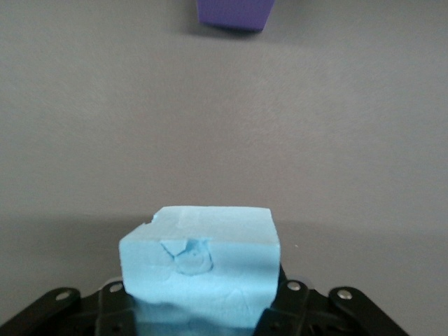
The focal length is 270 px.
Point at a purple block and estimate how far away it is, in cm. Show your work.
Location: (239, 14)
Endpoints: (198, 15), (268, 15)
Apparent span = 268 − 198 = 70 px
Actual span ≈ 6.2 cm
Depth = focal length × actual span / apparent span = 270 × 6.2 / 70 = 23.9 cm
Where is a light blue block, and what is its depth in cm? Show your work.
Location: (201, 266)
Endpoints: (122, 270), (278, 270)
Apparent span = 278 − 122 = 156 px
Actual span ≈ 6.1 cm
Depth = focal length × actual span / apparent span = 270 × 6.1 / 156 = 10.6 cm
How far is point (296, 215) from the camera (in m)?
0.262
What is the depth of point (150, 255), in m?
0.103
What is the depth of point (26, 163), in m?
0.246
